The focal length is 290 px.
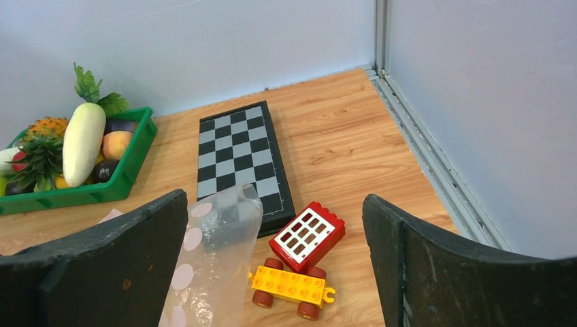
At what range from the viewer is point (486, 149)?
0.431 m

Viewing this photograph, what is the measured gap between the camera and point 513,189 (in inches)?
15.51

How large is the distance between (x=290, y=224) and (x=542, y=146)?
327 mm

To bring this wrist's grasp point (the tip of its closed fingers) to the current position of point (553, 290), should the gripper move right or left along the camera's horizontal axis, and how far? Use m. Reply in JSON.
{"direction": "right", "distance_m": 0.049}

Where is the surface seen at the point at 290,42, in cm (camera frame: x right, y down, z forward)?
(1.1, -28.8, 70.3)

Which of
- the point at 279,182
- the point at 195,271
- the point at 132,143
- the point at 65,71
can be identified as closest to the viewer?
the point at 195,271

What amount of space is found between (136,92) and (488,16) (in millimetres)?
741

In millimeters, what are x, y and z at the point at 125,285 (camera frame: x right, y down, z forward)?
(-51, 39, 92)

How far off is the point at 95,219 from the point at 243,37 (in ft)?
1.650

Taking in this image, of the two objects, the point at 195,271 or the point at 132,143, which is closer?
the point at 195,271

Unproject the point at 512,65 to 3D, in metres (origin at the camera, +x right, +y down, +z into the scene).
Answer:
(0.271, -0.116, 0.345)

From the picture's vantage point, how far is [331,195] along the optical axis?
0.500 m

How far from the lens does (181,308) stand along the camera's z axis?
0.924 ft

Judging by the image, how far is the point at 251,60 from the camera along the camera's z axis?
2.370 feet

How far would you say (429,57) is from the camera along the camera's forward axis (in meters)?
0.533

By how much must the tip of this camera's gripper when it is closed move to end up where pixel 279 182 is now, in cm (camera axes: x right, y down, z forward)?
(-0.3, 1.6, 34.3)

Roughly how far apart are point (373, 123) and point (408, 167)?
5.18 inches

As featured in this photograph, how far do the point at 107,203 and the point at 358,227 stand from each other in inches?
19.70

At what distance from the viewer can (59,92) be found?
0.716 m

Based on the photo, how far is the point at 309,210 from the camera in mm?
448

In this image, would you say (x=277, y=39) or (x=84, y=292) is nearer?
(x=84, y=292)

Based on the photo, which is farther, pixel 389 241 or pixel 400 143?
pixel 400 143

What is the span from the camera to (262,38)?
68.8 centimetres

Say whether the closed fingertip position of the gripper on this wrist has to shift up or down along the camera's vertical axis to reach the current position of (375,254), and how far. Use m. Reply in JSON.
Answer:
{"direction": "down", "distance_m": 0.022}

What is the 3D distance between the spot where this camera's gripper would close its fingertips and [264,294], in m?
0.287

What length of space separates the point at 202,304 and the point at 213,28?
1.921 feet

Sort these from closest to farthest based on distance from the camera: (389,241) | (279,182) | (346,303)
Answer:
(389,241), (346,303), (279,182)
